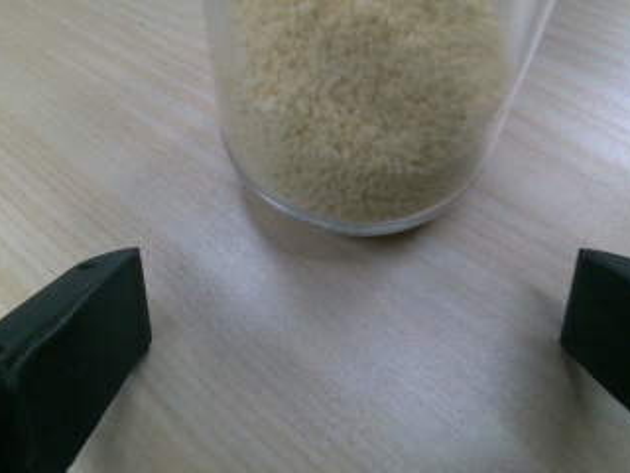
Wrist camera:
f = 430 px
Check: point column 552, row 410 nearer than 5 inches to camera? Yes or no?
Yes.
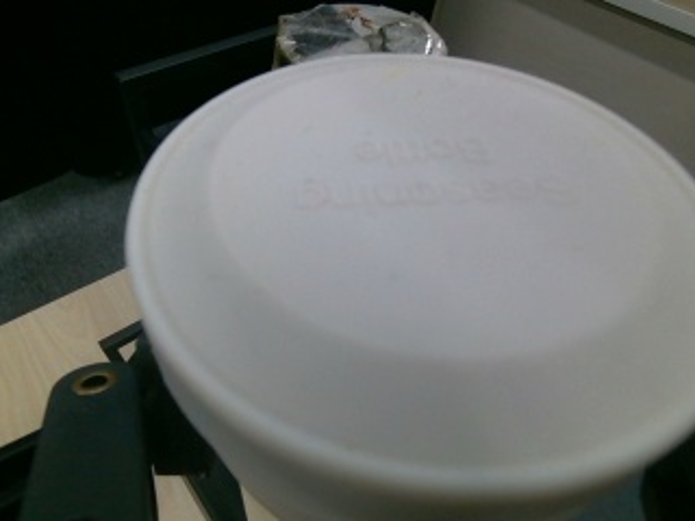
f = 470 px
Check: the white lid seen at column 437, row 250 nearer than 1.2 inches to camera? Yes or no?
No.
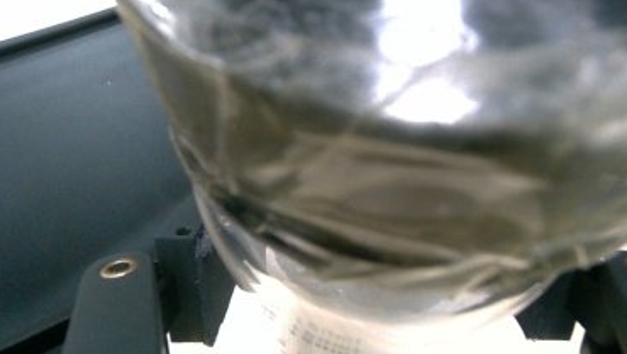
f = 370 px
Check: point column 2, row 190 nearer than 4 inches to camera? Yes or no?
No.
